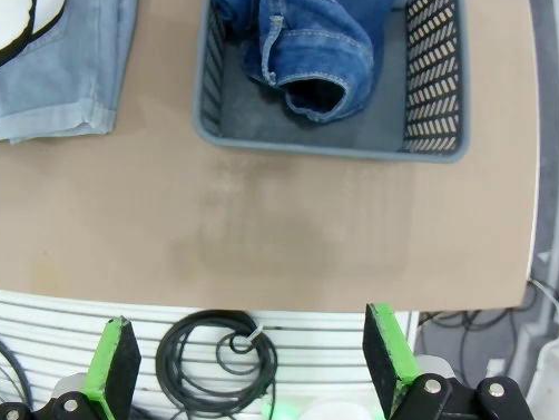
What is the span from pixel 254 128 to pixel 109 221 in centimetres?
18.5

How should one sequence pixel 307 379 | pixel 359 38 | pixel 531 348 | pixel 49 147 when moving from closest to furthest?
pixel 359 38
pixel 49 147
pixel 307 379
pixel 531 348

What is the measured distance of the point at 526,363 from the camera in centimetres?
145.8

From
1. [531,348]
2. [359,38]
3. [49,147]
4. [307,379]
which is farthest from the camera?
[531,348]

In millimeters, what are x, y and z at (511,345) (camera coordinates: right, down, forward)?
(980, 564, 1449)

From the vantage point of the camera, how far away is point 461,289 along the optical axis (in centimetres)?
45.3

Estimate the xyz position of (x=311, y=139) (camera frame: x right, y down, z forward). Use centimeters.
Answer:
(3.3, -7.4, 42.2)

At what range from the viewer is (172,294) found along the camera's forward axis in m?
0.43

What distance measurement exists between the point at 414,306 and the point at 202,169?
0.940 feet

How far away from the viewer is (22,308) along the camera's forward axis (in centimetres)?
55.0

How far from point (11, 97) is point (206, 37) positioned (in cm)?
24.1

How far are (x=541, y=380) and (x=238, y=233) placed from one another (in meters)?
1.61

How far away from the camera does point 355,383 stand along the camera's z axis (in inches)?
23.66

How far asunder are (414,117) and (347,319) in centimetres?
32.3

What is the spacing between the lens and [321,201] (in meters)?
0.43

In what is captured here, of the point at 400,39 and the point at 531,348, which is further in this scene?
the point at 531,348

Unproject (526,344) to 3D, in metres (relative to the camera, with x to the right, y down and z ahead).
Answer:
(1.061, 0.569, 1.451)

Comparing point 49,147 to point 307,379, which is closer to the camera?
point 49,147

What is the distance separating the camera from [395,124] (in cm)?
42.8

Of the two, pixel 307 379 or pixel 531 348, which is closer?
pixel 307 379

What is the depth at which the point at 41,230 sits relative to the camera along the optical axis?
1.342ft

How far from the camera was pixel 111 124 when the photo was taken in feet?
1.31

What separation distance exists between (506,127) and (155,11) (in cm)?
43.5
